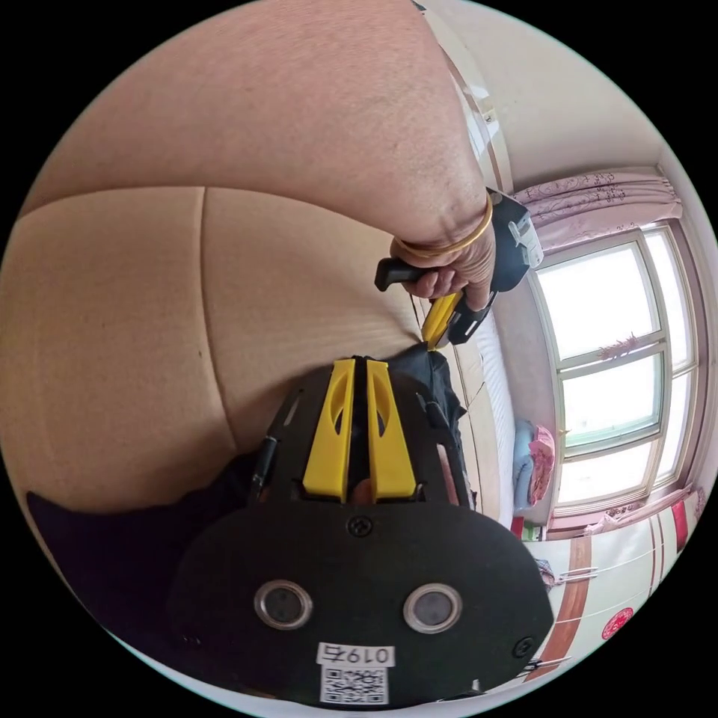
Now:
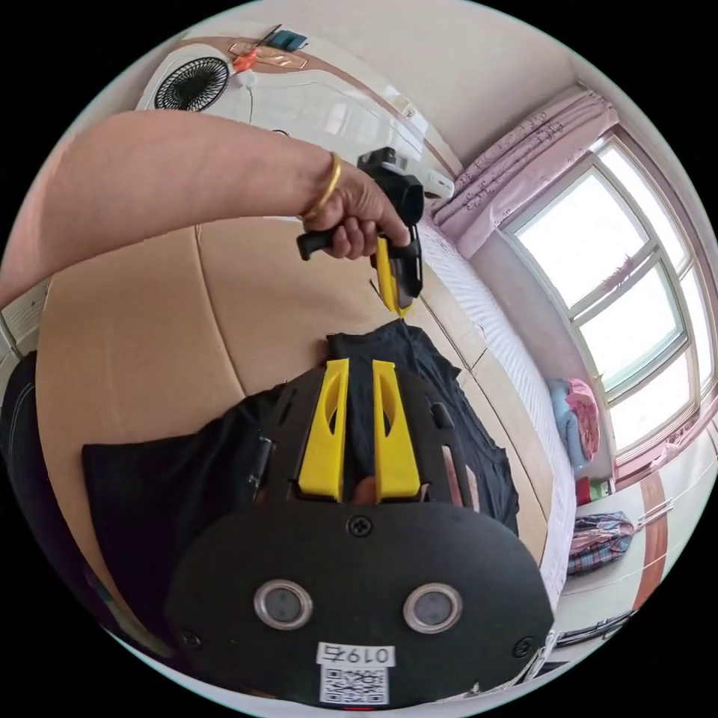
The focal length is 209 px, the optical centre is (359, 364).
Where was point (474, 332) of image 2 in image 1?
[478, 363]
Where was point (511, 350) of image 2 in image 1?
[498, 384]
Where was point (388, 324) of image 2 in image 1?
[416, 347]
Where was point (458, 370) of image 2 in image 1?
[461, 409]
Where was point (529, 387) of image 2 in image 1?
[503, 423]
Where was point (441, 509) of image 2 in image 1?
on the gripper
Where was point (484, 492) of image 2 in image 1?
hidden
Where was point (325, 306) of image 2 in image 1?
[361, 312]
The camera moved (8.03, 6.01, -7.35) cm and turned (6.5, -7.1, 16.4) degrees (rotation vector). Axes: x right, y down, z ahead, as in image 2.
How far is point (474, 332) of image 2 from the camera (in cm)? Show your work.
Same point in image 1: (478, 363)
Lens distortion: too large to triangulate
Depth ≈ 73.7 cm
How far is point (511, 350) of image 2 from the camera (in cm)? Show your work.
Same point in image 1: (498, 384)
Lens distortion: too large to triangulate
Depth ≈ 108.6 cm
